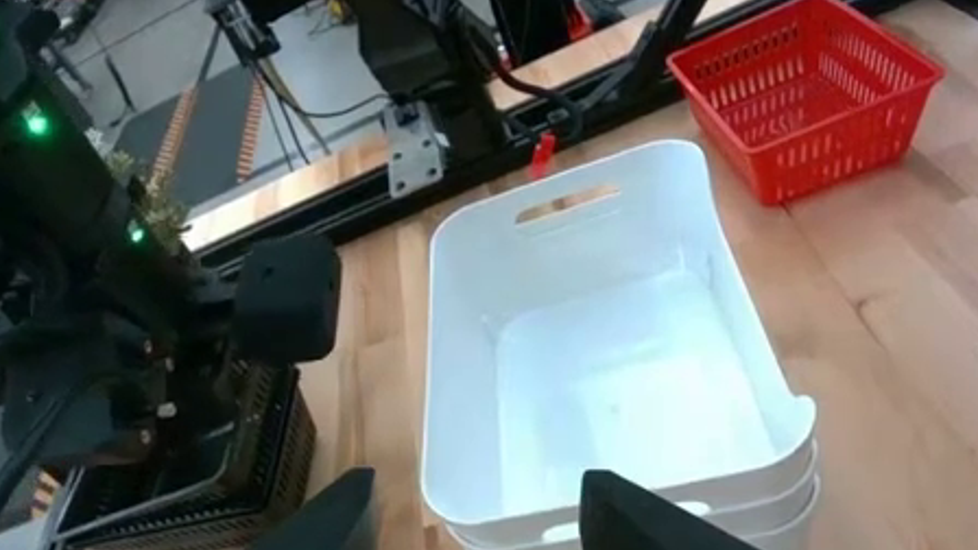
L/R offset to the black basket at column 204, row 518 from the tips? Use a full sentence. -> Laterally, the black basket at column 204, row 518 lies away from the gripper tips by 137 mm to the left.
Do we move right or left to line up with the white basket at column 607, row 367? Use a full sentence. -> To line up with the white basket at column 607, row 367, the gripper must shift right.
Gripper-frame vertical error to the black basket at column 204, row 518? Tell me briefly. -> Move the gripper 167 mm down.
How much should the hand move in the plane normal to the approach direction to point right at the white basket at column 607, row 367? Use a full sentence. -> The gripper should go 98 mm to the right and 79 mm down.
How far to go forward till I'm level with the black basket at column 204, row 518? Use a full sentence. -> Moving straight along its axis, the tool tip reaches the level of the black basket at column 204, row 518 after 268 mm.
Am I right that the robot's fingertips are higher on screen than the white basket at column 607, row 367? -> No.
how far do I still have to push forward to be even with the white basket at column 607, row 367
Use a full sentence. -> The remaining forward travel before the fingers are even with the white basket at column 607, row 367 is 286 mm.
